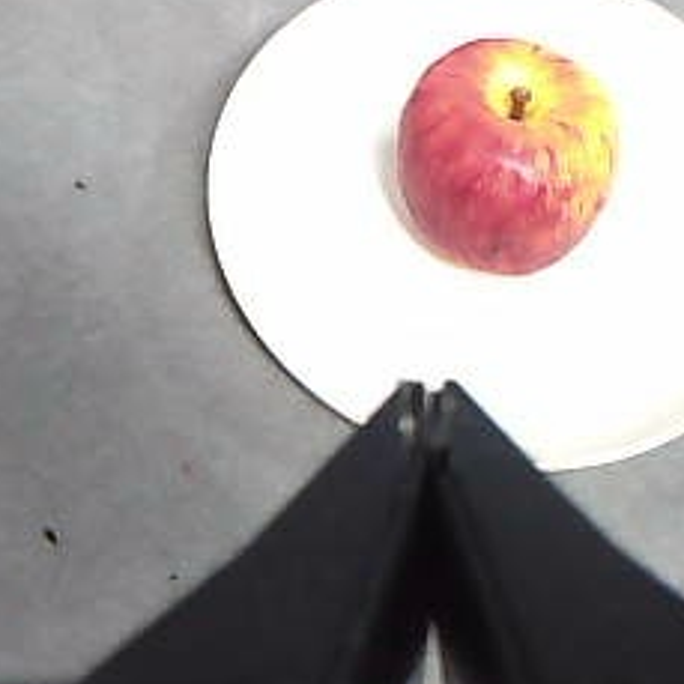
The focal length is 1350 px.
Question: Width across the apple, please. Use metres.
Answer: ~0.074 m.

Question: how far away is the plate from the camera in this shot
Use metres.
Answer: ~0.454 m.

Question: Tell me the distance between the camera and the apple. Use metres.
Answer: ~0.432 m.

